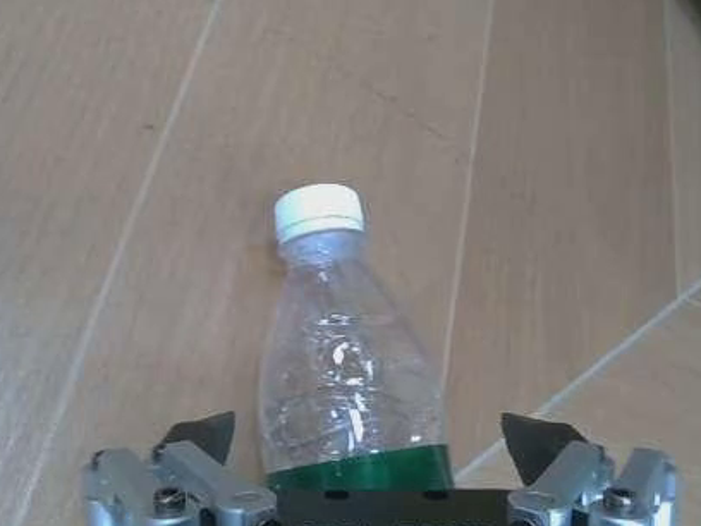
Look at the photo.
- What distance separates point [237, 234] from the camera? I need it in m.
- 0.273 meters
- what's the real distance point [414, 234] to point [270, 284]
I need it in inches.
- 3.1 inches
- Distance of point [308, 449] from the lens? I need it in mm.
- 210 millimeters
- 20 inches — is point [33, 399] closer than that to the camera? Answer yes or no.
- yes
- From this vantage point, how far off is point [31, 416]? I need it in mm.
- 216 millimeters
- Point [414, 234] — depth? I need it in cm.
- 31.4 centimeters
